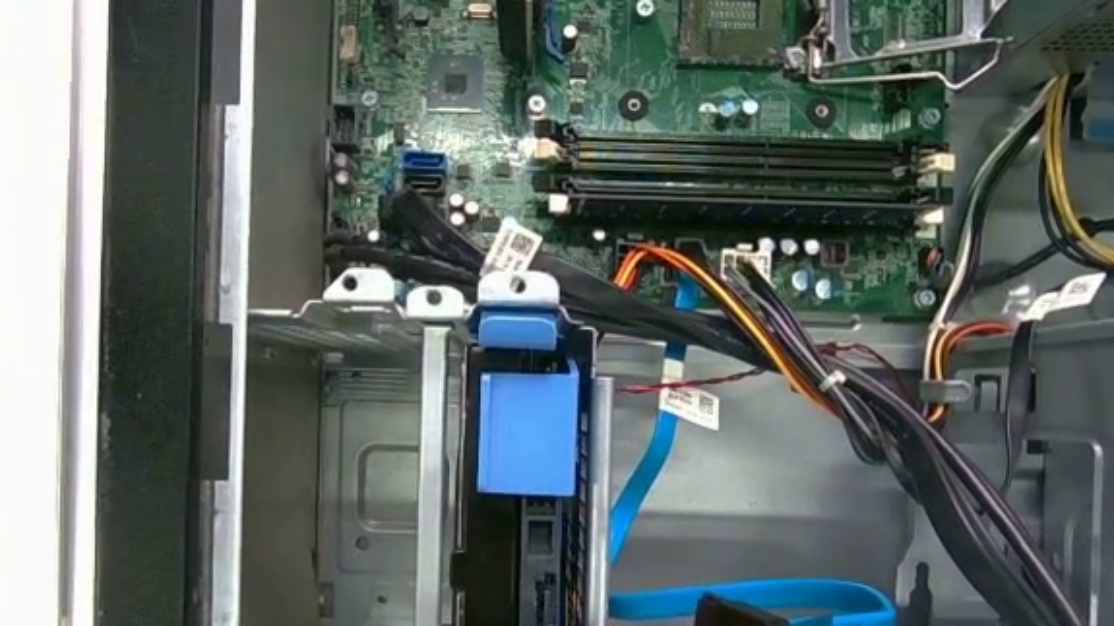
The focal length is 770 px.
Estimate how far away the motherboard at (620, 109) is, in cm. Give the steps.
Actual span ~ 24.3 cm
Endpoints: (335, 96), (943, 125)
Apparent span = sqrt((943 - 335)**2 + (125 - 96)**2) = 609 px
Depth = focal length * actual span / apparent span = 770 * 24.3 / 609 = 30.7 cm
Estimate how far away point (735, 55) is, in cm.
30.5
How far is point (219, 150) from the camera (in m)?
0.155
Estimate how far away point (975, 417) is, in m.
0.268
